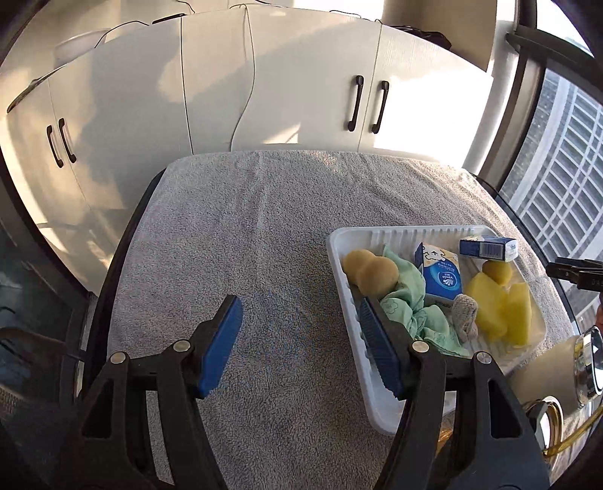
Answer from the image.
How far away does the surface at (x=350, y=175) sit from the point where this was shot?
Roughly 36.5 cm.
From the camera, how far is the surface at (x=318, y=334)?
Roughly 18.8 cm.
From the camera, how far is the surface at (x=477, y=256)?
Roughly 22.9 cm.
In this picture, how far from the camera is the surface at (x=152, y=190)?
Roughly 31.2 cm.
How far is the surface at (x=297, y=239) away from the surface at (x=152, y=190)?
Roughly 25.2 cm.
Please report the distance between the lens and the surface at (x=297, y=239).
Roughly 26.0 cm.
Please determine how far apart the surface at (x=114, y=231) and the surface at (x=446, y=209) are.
Roughly 86.4 cm.
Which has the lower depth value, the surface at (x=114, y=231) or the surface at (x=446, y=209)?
The surface at (x=446, y=209).
